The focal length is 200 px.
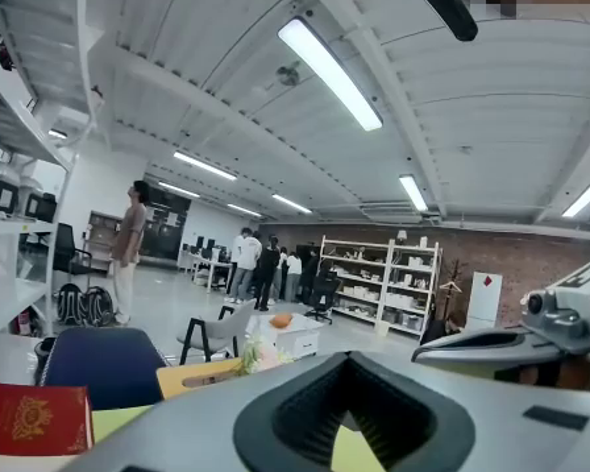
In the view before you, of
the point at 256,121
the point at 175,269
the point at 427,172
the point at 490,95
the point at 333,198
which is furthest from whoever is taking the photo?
the point at 175,269

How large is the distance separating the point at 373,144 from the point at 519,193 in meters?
2.67

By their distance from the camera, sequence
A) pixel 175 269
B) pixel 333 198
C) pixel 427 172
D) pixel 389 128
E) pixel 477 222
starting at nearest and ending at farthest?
1. pixel 389 128
2. pixel 427 172
3. pixel 477 222
4. pixel 333 198
5. pixel 175 269

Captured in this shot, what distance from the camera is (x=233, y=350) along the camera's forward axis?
1.60 m

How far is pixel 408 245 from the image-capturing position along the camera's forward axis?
410.7 centimetres

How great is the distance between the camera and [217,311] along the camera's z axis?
347.1 cm

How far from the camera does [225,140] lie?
3.42 meters

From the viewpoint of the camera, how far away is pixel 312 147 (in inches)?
120.84

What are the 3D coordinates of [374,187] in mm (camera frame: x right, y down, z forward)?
(1594, -1021, 3824)

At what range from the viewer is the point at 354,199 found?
4544mm

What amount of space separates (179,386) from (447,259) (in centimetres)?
470.6

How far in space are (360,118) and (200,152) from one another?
356.5cm

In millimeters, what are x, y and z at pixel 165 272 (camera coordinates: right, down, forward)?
(-3860, 977, 5567)

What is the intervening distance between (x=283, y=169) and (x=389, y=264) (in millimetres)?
3012

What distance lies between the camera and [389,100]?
5.061ft

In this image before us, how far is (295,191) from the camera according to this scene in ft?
16.79

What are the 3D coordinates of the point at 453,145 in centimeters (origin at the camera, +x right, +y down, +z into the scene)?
(192.7, -122.1, 192.4)

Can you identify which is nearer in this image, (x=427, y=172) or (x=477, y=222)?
(x=427, y=172)

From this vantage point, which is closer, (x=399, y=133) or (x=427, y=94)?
(x=427, y=94)

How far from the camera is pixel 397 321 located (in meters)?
3.60

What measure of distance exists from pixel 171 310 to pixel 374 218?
4.60m

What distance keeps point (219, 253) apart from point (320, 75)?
444.4 centimetres

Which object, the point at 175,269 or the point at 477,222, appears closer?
the point at 477,222
